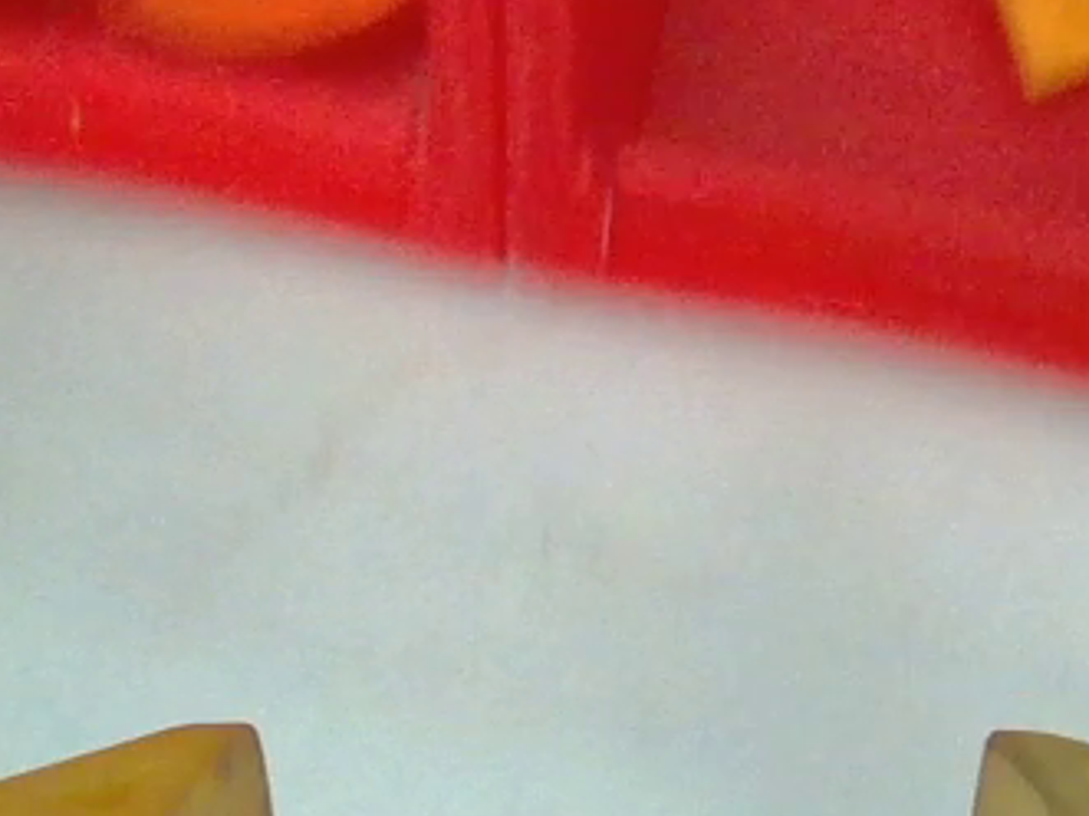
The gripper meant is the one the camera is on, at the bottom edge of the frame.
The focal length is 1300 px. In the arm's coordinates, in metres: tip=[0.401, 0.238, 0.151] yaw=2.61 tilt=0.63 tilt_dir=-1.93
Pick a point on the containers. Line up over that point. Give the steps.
Containers: pixel (876, 248)
Where the gripper would land: (714, 637)
Offset right in the picture ~ 0.026 m
Offset up in the picture ~ 0.058 m
Picture right, in the arm's axes = (cos(yaw), sin(yaw)) = (cos(2.61), sin(2.61)) = (-0.862, 0.507)
Picture up, in the arm's axes = (-sin(yaw), cos(yaw)) = (-0.507, -0.862)
Move = offset right * picture right + offset up * picture up = 0.026 * (-0.862, 0.507) + 0.058 * (-0.507, -0.862) = (-0.052, -0.037) m
Goal = tip + move = (0.401, 0.238) + (-0.052, -0.037) = (0.349, 0.201) m
Length of the move = sqrt((-0.052)**2 + (-0.037)**2) = 0.064 m
Already lined up (within 0.02 m)? 0.064 >= 0.02, so no
